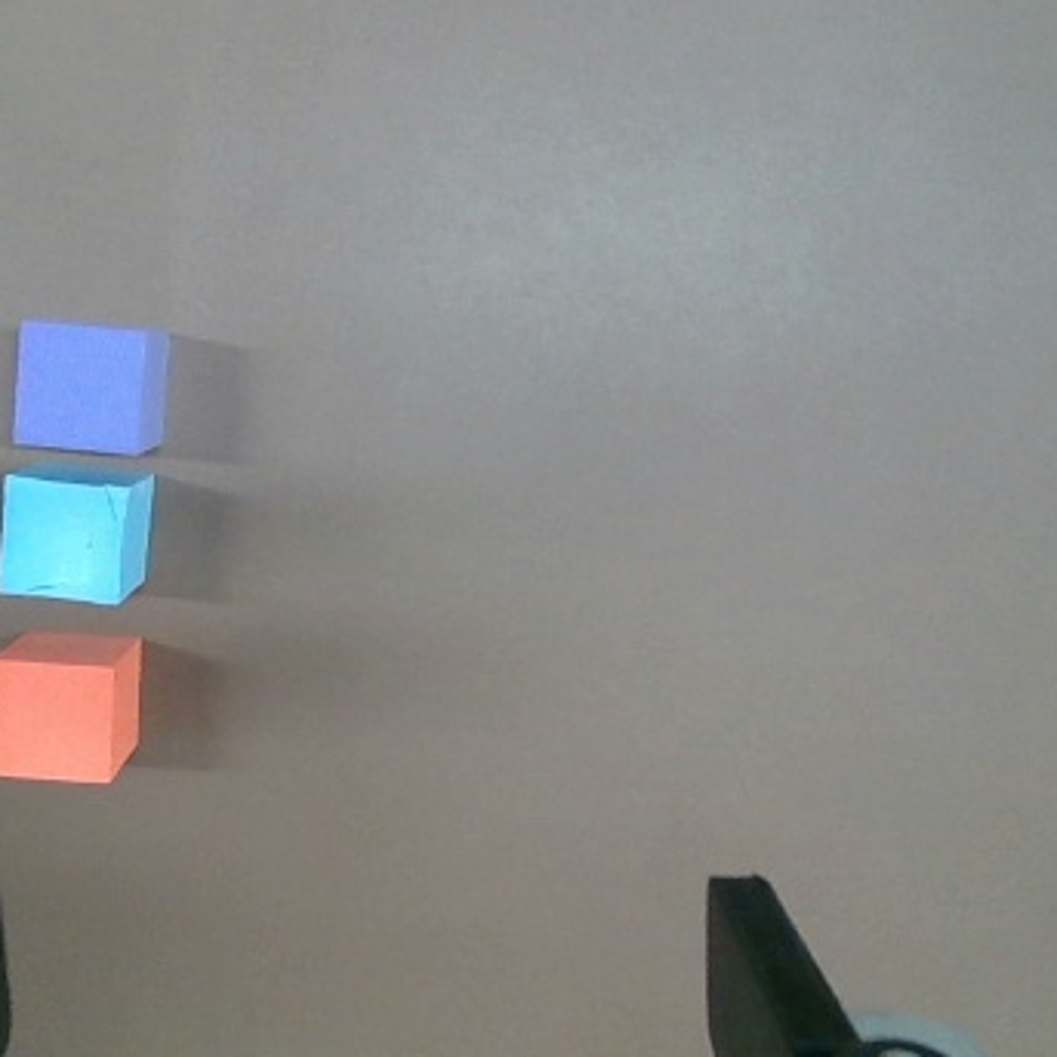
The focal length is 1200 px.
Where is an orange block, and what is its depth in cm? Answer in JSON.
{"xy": [63, 685], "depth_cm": 59.0}
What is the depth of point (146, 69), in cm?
61.0
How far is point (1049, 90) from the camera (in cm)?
61.4
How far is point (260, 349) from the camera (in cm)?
62.8
